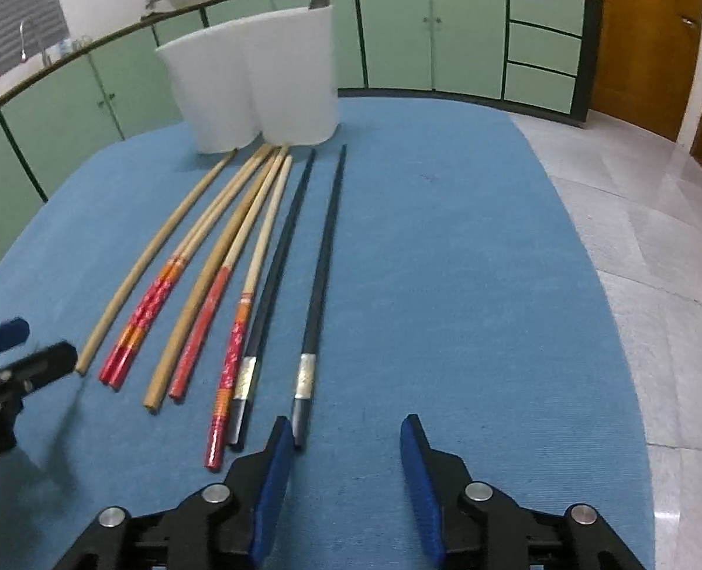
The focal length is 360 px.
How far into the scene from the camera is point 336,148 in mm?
293

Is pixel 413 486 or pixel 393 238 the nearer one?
pixel 413 486

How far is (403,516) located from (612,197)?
1.460 meters

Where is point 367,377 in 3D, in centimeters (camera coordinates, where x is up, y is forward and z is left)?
(-3.9, 14.7, -0.7)

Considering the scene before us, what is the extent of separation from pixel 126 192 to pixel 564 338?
1.261 feet

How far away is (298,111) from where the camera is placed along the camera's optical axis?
0.906 ft

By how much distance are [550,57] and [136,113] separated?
2.042m

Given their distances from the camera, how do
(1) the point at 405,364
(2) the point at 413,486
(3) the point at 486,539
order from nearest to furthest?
(3) the point at 486,539 → (2) the point at 413,486 → (1) the point at 405,364

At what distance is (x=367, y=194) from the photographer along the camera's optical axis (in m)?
0.239

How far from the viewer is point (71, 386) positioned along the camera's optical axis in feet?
0.514

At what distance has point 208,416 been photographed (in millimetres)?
141

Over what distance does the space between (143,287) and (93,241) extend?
0.115 metres

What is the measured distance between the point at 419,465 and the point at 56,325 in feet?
0.832

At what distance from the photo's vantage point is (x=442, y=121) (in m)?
0.324

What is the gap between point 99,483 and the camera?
0.118 m

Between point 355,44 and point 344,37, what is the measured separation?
73 mm

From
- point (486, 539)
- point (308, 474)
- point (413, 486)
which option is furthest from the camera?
point (308, 474)

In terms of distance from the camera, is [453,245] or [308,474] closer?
[308,474]

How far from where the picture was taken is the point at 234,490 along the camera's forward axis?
7.3cm

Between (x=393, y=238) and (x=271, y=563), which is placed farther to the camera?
(x=393, y=238)

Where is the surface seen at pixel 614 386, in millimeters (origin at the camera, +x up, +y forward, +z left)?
(-43, 129, -123)

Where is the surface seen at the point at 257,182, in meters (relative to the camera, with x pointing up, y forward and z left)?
(0.080, 0.261, 0.070)

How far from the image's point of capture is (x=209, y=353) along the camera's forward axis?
0.164m
